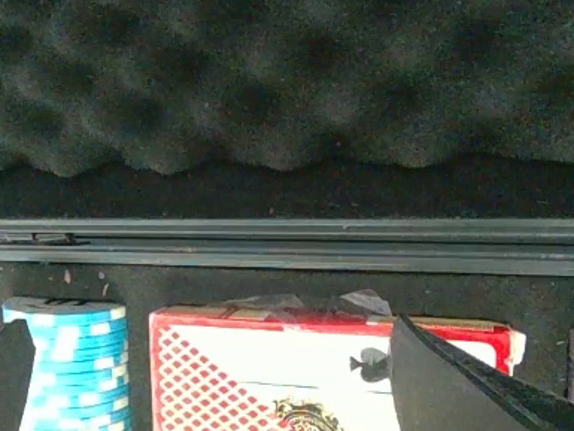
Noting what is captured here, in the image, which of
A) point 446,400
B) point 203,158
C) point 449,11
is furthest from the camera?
point 203,158

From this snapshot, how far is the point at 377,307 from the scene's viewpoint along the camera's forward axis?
157 millimetres

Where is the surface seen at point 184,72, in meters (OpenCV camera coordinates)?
(-0.025, -0.034, 0.156)

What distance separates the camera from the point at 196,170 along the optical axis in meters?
0.173

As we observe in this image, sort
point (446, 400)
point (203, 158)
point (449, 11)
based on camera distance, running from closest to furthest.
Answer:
1. point (446, 400)
2. point (449, 11)
3. point (203, 158)

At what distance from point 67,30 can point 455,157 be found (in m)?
0.098

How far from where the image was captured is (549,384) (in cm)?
15.2

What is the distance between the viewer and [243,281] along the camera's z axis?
0.170m

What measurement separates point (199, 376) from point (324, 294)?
0.039 m

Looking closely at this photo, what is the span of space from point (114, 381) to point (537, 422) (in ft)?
0.397

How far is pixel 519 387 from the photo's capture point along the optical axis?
0.355 feet

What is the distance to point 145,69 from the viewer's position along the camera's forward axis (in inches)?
6.22

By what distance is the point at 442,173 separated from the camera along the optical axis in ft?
0.516

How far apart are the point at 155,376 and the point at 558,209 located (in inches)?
4.17

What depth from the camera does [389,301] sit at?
15.9cm

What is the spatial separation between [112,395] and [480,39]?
0.130 meters

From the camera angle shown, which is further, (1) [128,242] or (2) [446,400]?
(1) [128,242]

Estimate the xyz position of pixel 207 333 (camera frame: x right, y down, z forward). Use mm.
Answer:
(-21, 31, 164)

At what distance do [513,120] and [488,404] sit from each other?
0.073m

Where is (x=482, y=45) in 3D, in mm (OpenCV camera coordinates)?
(40, -35, 141)

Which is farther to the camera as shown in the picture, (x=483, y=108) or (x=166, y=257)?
(x=166, y=257)

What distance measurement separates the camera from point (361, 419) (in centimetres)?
15.6
